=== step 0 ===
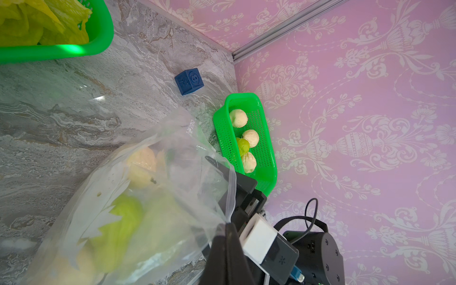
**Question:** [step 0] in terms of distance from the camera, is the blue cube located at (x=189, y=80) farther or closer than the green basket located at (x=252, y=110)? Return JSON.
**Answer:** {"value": "closer"}

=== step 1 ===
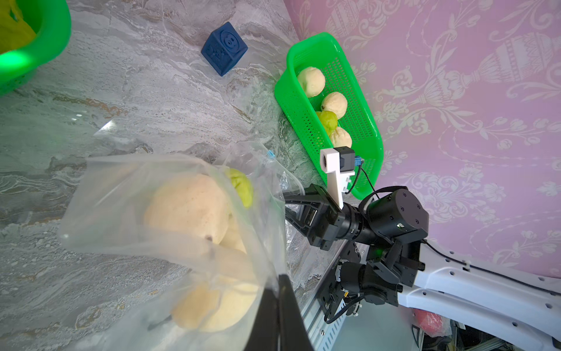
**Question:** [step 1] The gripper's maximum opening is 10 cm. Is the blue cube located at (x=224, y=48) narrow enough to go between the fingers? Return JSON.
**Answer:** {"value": true}

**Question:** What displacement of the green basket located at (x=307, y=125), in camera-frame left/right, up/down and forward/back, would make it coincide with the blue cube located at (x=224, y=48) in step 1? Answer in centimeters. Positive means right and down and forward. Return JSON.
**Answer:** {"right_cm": -15.9, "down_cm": -10.4, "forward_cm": -10.2}

